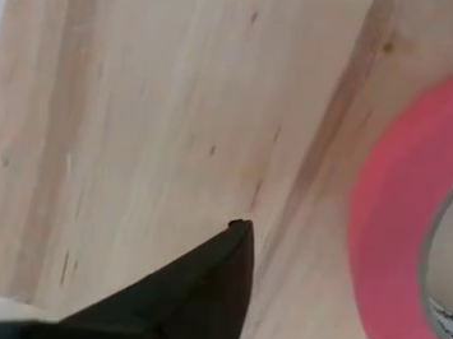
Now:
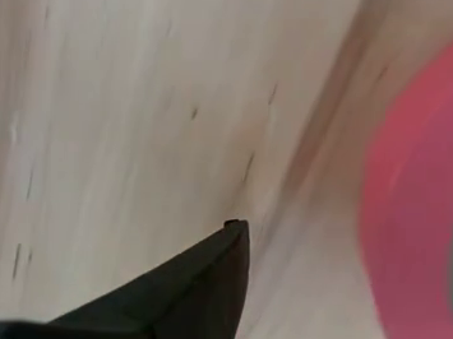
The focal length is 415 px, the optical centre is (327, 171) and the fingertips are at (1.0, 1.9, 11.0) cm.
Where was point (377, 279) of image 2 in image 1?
[357, 287]
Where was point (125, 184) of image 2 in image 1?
[156, 206]
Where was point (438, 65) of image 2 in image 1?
[411, 113]
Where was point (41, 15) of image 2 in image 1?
[95, 78]
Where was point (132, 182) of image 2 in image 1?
[161, 205]
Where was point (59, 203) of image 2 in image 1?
[101, 221]
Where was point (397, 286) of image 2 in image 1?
[374, 292]
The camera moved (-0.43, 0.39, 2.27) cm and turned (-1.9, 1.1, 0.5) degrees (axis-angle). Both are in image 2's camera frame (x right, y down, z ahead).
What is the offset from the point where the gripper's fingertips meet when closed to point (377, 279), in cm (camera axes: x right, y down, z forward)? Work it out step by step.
Same point in image 1: (357, 287)
Lens distortion: small
Without the rotation = (357, 287) rotated by (1.9, -1.1, -0.5) degrees = (350, 272)
Shift in x = 350 − 377 = -27 px
Pixels from centre = 350 − 327 = 23 px
Depth = (focal length × move right − pixels from centre × move ahead) / shift = (415 × (-0.43) − 23 × 2.27) / (-27) = (-178.45 − 52.21) / (-27) = -230.66 / (-27) = 8.5 cm
Right of the camera = (x − centre x) × depth / focal length = (377 − 327) × 8.5 / 415 = 1.0 cm
Down from the camera = (y − centre y) × depth / focal length = (279 − 171) × 8.5 / 415 = 2.2 cm
Offset = (right, down, depth) − fingertips = (1.0, 2.2, 8.5) − (1.0, 1.9, 11.0) = (0.0, 0.3, -2.5) cm
If I closed now, would that point be between the fingertips? yes
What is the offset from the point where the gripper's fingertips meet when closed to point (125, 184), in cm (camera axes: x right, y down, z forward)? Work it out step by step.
Same point in image 1: (156, 206)
Lens distortion: small
Without the rotation = (156, 206) rotated by (1.9, -1.1, -0.5) degrees = (147, 194)
Shift in x = 147 − 125 = 22 px
Pixels from centre = 147 − 327 = -180 px
Depth = (focal length × move right − pixels from centre × move ahead) / shift = (415 × (-0.43) − (-180) × 2.27) / 22 = (-178.45 − (-408.6)) / 22 = 230.15 / 22 = 10.5 cm
Right of the camera = (x − centre x) × depth / focal length = (125 − 327) × 10.5 / 415 = -5.1 cm
Down from the camera = (y − centre y) × depth / focal length = (184 − 171) × 10.5 / 415 = 0.3 cm
Offset = (right, down, depth) − fingertips = (-5.1, 0.3, 10.5) − (1.0, 1.9, 11.0) = (-6.1, -1.6, -0.5) cm
If I closed now, would that point be between the fingertips? no
